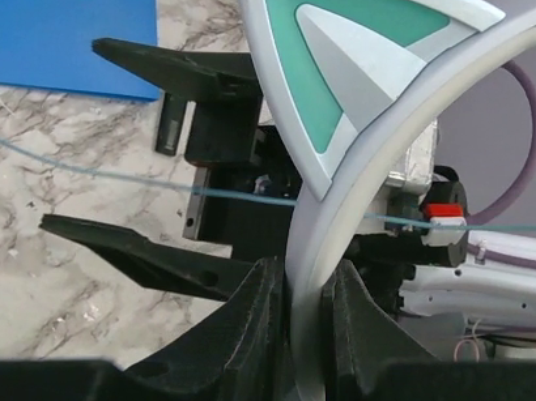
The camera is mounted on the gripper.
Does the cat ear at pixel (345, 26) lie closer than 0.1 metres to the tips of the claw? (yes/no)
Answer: yes
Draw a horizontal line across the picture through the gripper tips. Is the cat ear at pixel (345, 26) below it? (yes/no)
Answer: no
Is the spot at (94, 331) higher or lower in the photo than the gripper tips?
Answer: lower
